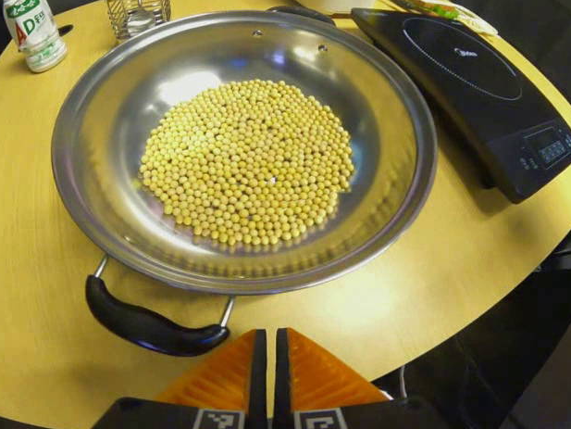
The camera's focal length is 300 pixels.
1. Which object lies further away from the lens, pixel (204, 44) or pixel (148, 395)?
pixel (204, 44)
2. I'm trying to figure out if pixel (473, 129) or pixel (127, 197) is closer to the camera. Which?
pixel (127, 197)
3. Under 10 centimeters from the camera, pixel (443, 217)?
no
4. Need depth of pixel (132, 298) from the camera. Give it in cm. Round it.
about 19 centimeters
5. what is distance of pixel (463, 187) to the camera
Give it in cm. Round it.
about 26 centimeters
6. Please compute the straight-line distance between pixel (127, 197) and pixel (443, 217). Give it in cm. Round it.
about 27 centimeters
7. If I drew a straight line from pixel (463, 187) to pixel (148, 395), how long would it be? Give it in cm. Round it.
about 35 centimeters
